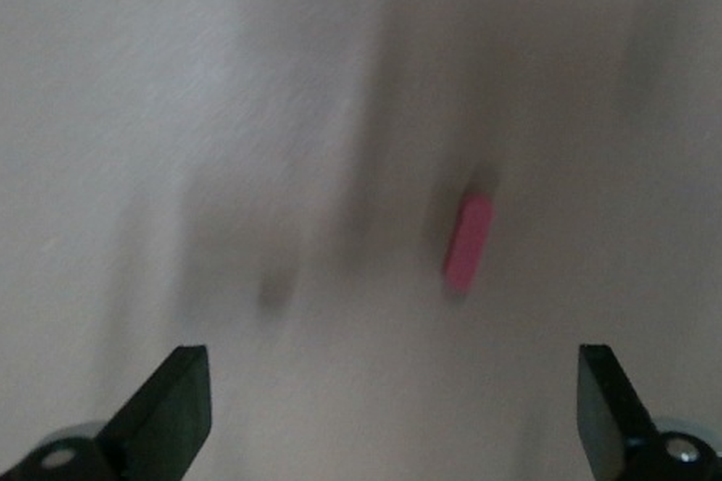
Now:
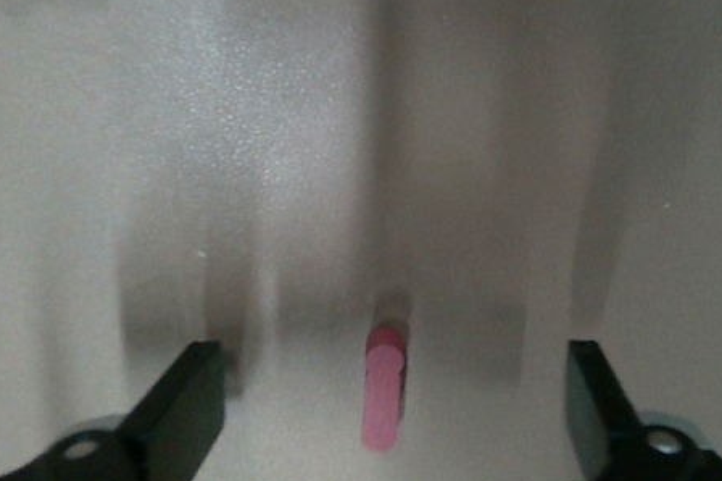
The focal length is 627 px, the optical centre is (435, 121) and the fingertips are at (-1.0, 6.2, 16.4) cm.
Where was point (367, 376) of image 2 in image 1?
[457, 230]
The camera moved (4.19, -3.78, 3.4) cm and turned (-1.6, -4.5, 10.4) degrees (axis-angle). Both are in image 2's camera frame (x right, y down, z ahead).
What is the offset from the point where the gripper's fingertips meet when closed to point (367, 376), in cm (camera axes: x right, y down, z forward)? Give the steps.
Same point in image 1: (457, 230)
Lens distortion: small
Without the rotation = (457, 230) rotated by (1.6, 4.5, -10.4) degrees = (524, 203)
Parallax in y = 203 - 376 = -173 px
Pixels from centre = 203 - 121 = 82 px
Depth = (focal length * move down - pixels from centre * move ahead) / parallax = (627 * (-3.78) - 82 * 3.4) / (-173) = (-2370.06 - 278.8) / (-173) = -2648.86 / (-173) = 15.3 cm
Right of the camera = (x - centre x) * depth / focal length = (367 - 435) * 15.3 / 627 = -1.7 cm
Down from the camera = (y - centre y) * depth / focal length = (376 - 121) * 15.3 / 627 = 6.2 cm
From the fingertips = (right, down, depth) - fingertips = (-1.7, 6.2, 15.3) - (-1.0, 6.2, 16.4) = (-0.7, 0.0, -1.1) cm
Between the fingers? yes
